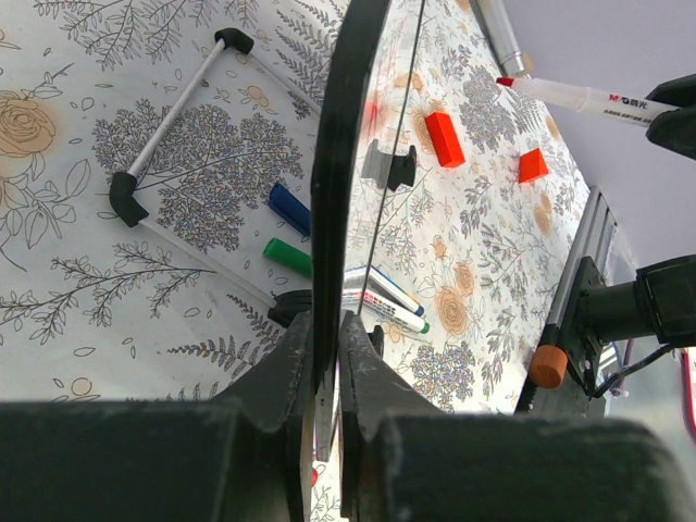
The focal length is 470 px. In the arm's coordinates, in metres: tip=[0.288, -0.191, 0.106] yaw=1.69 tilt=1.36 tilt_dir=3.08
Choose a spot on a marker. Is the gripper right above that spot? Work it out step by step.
Marker: at (632, 109)
Going straight down, the gripper lands at: (190, 371)
Gap right in the picture: about 0.093 m
Gap up in the picture: about 0.090 m
Picture right, in the arm's axes = (cos(yaw), sin(yaw)) = (cos(1.69), sin(1.69)) = (-0.119, 0.993)
Picture up, in the arm's axes = (-sin(yaw), cos(yaw)) = (-0.993, -0.119)
Move = gap right * picture right + gap up * picture up = 0.093 * (-0.119, 0.993) + 0.090 * (-0.993, -0.119) = (-0.100, 0.082) m
Target = tip + move = (0.288, -0.191) + (-0.100, 0.082) = (0.188, -0.109) m
Length of the move = sqrt((-0.100)^2 + 0.082^2) = 0.129 m
Lined up (within 0.02 m)? 0.129 >= 0.02, so no
